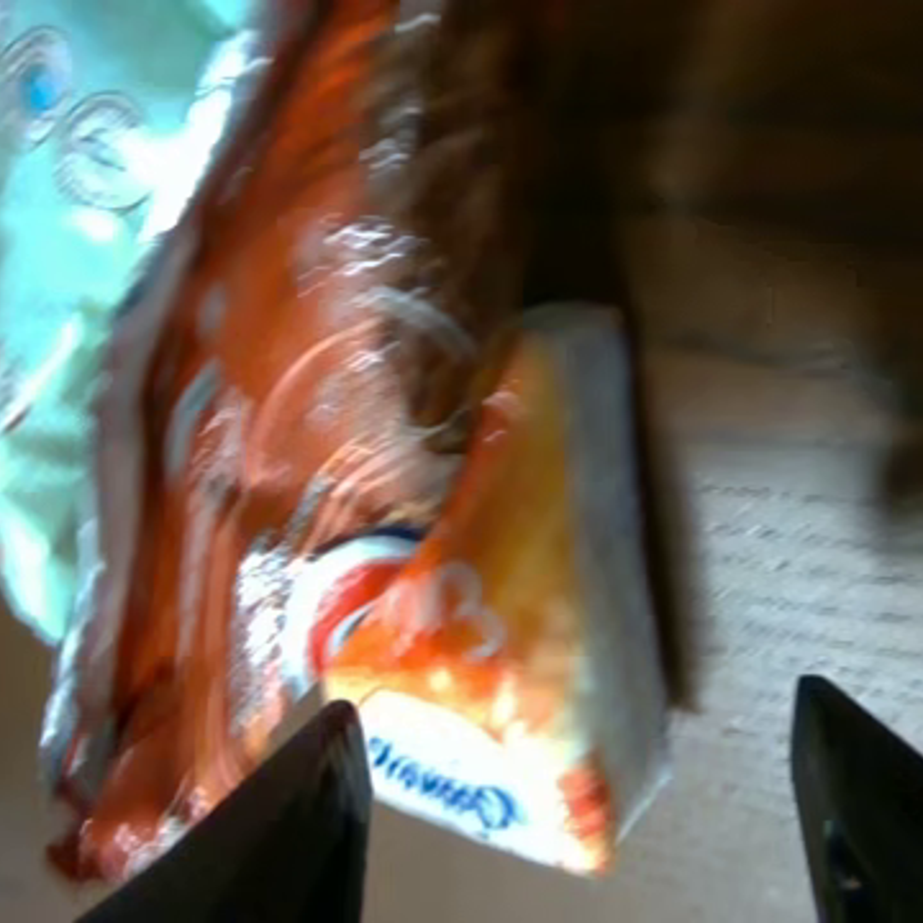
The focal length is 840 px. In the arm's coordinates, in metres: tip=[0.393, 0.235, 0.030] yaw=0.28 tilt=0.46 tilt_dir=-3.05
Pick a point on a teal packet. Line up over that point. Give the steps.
Teal packet: pixel (70, 93)
Spot straight below the gripper: (592, 713)
Offset right in the image ≈ -0.071 m
Offset up in the image ≈ 0.072 m
Image right, in the arm's axes = (cos(yaw), sin(yaw)) = (cos(0.28), sin(0.28)) = (0.961, 0.276)
Image up, in the arm's axes = (-sin(yaw), cos(yaw)) = (-0.276, 0.961)
Move = offset right * image right + offset up * image up = -0.071 * (0.961, 0.276) + 0.072 * (-0.276, 0.961) = (-0.088, 0.050) m
New position = tip + move = (0.393, 0.235) + (-0.088, 0.050) = (0.305, 0.285) m
Distance to move = sqrt((-0.088)^2 + 0.050^2) = 0.101 m
Lined up already (within 0.02 m)? 0.101 >= 0.02, so no
